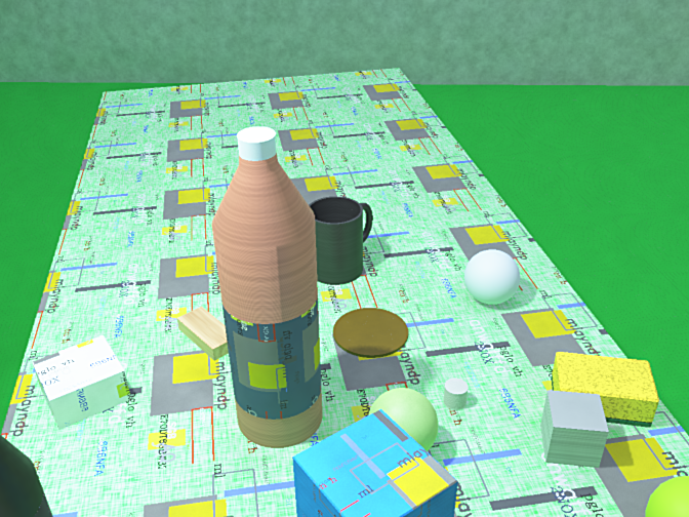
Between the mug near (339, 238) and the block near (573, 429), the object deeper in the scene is the mug.
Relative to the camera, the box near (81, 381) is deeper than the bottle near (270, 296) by 5 in.
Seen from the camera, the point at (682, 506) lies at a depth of 22 in.
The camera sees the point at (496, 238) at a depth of 40 in.
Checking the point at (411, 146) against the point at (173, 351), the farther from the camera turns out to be the point at (411, 146).
